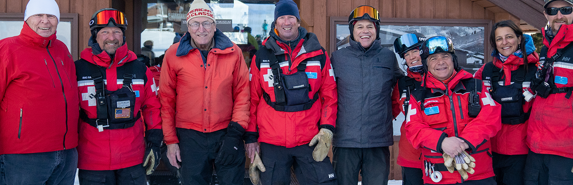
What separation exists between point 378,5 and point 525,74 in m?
2.43

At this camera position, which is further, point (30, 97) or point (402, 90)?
point (402, 90)

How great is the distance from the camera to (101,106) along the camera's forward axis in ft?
9.75

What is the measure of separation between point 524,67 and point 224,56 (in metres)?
2.23

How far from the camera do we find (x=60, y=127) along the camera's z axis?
276 centimetres

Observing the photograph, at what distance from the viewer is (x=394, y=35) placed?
5.22 metres

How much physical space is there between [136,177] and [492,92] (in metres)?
2.73

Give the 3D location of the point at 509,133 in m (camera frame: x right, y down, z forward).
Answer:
(1.66, 0.30, 3.11)

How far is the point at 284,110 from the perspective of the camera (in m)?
3.09

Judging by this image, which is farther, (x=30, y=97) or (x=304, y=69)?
(x=304, y=69)

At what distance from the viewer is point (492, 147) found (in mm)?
3243

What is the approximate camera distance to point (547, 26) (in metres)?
3.12

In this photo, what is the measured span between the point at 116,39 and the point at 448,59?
2.38 metres

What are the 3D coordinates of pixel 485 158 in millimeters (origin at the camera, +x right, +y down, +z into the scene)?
(1371, 454, 2897)

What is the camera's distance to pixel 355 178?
333 centimetres

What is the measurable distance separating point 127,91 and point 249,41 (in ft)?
10.7

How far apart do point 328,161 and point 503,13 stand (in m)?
3.42

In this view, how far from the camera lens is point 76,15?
4.87 m

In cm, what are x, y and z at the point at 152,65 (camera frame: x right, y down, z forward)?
(-181, -36, 577)

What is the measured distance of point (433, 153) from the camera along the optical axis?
9.48ft

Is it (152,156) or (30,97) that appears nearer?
(30,97)
